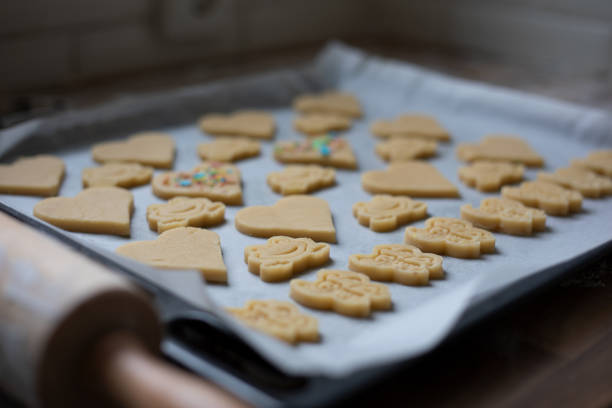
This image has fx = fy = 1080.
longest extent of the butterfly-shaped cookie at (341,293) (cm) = 5.2
